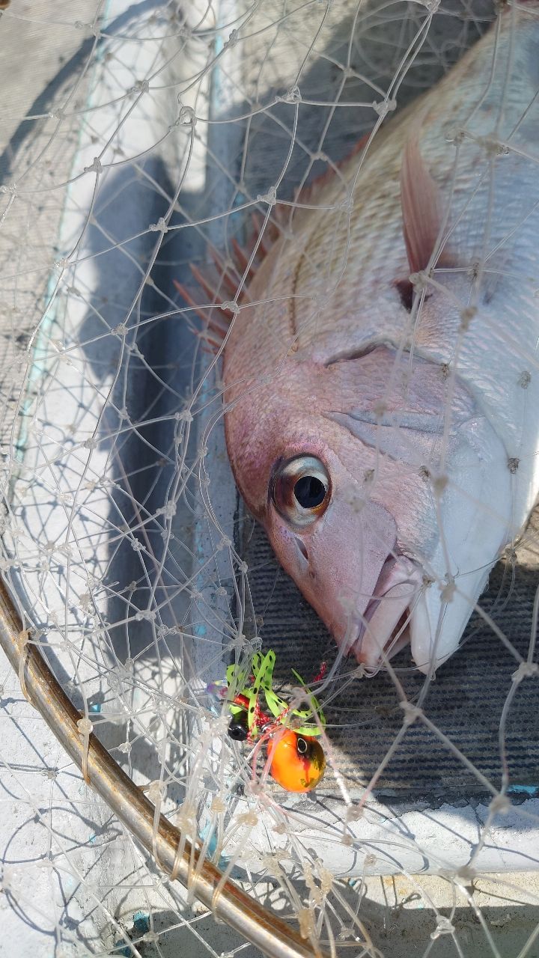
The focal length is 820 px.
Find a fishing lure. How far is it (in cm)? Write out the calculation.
Location: (276, 724)
Endpoints: (236, 664), (316, 786)
Span in the image = √((316 - 236)² + (786 - 664)²) = 146 px
Real span ≈ 6.2 cm
Distance from the camera = focal length × real span / span in the image = 820 × 6.2 / 146 = 34.8 cm
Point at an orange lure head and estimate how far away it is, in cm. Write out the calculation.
Location: (296, 760)
Endpoints: (278, 733), (314, 787)
Span in the image = √((314 - 278)² + (787 - 733)²) = 65 px
Real span ≈ 2.7 cm
Distance from the camera = focal length × real span / span in the image = 820 × 2.7 / 65 = 34.1 cm
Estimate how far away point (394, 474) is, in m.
0.328
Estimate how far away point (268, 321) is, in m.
0.396
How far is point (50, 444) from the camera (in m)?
0.453
